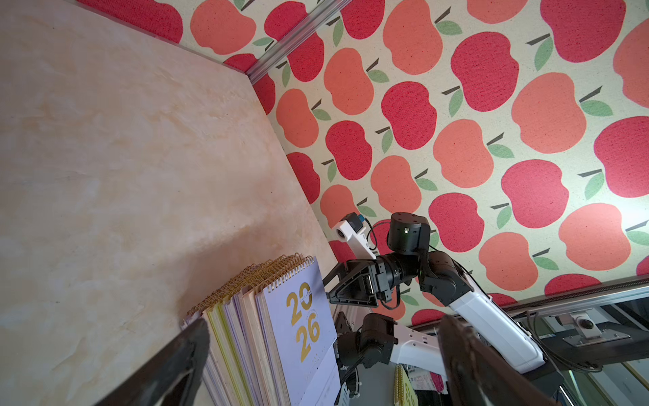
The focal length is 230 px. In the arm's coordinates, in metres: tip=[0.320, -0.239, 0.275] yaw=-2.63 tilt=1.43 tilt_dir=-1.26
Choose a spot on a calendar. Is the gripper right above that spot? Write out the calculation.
Calendar: at (296, 296)
Spot straight below the gripper: (66, 402)
Gap right in the picture ≈ 0.147 m
Gap up in the picture ≈ 0.115 m
Picture right, in the arm's axes = (cos(yaw), sin(yaw)) = (cos(-2.63), sin(-2.63)) = (-0.872, -0.490)
Picture up, in the arm's axes = (-sin(yaw), cos(yaw)) = (0.490, -0.872)
Move = gap right * picture right + gap up * picture up = 0.147 * (-0.872, -0.490) + 0.115 * (0.490, -0.872) = (-0.072, -0.172) m
Goal = tip + move = (0.320, -0.239) + (-0.072, -0.172) = (0.248, -0.411) m
Length of the move = sqrt((-0.072)^2 + (-0.172)^2) = 0.186 m
Lined up (within 0.02 m)? 0.186 >= 0.02, so no
